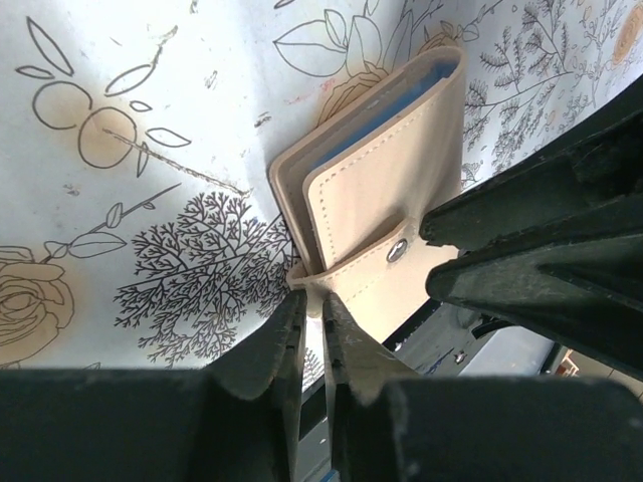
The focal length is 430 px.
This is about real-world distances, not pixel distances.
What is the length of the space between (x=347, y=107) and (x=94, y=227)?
78mm

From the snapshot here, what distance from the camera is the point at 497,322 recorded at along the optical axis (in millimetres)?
335

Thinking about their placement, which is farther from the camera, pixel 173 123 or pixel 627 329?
pixel 627 329

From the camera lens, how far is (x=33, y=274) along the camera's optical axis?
0.089m

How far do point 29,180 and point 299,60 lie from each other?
2.69 inches

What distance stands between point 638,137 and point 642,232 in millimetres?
40

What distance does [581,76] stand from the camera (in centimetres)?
25.9

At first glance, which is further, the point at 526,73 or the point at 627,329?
the point at 526,73

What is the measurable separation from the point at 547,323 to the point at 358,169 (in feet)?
0.259

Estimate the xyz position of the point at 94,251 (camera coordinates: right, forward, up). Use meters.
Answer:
(-0.051, 0.096, -0.002)

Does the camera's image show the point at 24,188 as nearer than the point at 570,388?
No

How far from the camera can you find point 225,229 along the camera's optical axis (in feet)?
0.392

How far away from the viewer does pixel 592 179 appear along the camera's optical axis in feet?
0.460

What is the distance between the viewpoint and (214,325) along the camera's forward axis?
0.437 ft

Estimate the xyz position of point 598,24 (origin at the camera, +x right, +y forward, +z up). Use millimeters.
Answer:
(155, 242, 121)

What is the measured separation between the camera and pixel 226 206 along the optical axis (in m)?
0.116

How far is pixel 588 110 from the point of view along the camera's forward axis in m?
0.298
